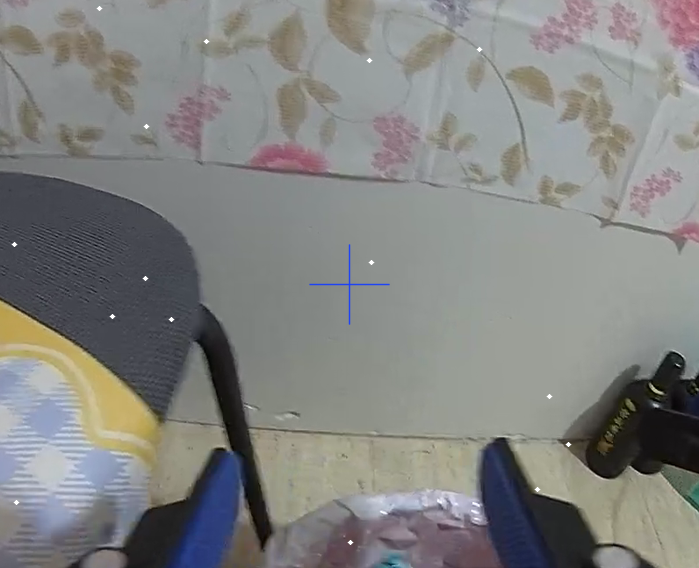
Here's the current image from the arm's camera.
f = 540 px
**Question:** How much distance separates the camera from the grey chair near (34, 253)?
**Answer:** Roughly 0.270 m.

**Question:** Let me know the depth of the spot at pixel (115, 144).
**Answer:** I'd say 0.496 m.

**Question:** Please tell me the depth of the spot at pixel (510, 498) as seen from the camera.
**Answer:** 0.095 m.

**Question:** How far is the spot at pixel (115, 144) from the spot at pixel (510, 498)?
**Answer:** Best guess: 0.515 m.

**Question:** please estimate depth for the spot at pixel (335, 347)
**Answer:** Roughly 0.668 m.

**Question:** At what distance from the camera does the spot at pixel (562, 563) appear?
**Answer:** Maybe 0.073 m.

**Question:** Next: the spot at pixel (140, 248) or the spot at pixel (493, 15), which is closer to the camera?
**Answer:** The spot at pixel (140, 248) is closest.

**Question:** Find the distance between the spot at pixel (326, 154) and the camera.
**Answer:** Approximately 0.519 m.

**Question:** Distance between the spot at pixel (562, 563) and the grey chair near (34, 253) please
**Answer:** 0.296 m or so.

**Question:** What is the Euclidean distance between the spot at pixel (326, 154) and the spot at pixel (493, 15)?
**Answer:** Somewhere around 0.209 m.

